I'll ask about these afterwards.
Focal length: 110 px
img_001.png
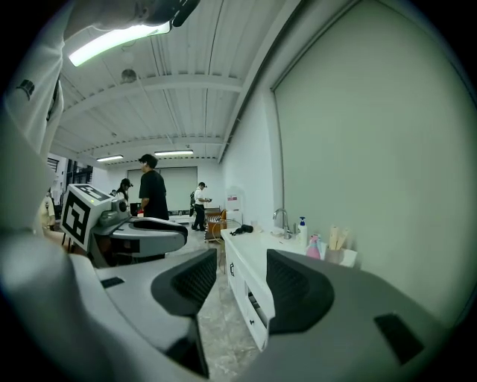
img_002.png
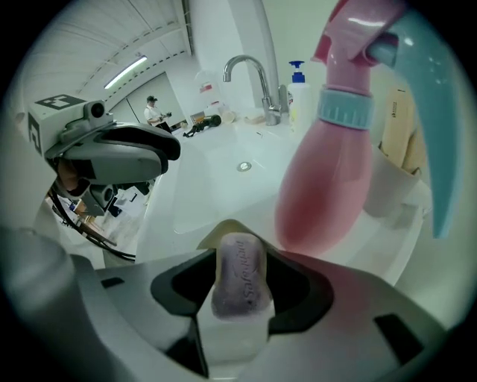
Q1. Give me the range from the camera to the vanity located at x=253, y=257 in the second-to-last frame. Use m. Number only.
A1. 0.63

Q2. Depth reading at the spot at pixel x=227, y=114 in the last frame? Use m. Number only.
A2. 0.62

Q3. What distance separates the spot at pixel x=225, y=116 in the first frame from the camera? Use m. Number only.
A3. 2.29

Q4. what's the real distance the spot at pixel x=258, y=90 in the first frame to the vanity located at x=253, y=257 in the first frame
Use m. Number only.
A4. 2.01

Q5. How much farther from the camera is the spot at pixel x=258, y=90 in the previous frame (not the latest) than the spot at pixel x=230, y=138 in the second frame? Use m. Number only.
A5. 0.61

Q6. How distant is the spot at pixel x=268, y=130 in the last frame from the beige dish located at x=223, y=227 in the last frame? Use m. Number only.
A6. 0.38

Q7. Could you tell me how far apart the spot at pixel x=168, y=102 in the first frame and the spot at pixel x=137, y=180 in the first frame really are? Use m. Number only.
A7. 3.96

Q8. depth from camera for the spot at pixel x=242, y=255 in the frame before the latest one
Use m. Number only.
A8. 0.64

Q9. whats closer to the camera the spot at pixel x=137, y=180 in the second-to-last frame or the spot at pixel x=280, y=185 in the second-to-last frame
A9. spot at pixel x=280, y=185 in the second-to-last frame

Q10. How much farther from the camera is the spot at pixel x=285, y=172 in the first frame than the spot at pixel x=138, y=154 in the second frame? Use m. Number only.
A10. 1.11

